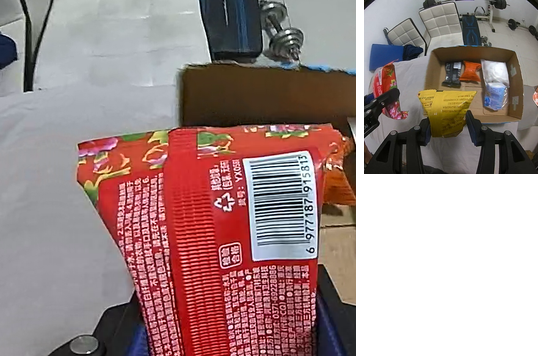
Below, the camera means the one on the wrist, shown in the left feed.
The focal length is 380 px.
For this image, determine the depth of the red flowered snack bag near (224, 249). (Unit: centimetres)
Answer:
9.2 cm
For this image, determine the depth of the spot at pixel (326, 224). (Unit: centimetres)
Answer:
38.6 cm
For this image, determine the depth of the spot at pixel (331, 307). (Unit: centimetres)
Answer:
8.6 cm
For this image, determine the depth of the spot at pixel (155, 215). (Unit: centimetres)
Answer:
9.5 cm
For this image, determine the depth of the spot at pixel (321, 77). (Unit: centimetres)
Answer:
33.0 cm
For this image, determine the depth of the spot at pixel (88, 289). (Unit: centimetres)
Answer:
36.6 cm
